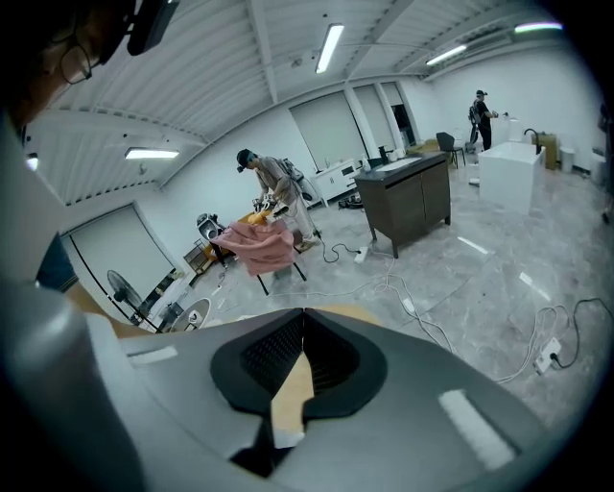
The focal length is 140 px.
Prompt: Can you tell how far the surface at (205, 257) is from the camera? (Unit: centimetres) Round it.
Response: about 403 cm

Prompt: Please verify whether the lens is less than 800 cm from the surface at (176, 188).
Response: yes

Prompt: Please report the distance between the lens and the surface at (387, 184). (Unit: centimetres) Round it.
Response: about 92 cm

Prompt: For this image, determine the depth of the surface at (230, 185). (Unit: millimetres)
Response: about 3467 mm

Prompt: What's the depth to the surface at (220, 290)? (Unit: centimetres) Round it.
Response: about 230 cm

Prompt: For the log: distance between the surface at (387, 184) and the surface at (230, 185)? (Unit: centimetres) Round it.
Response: about 378 cm

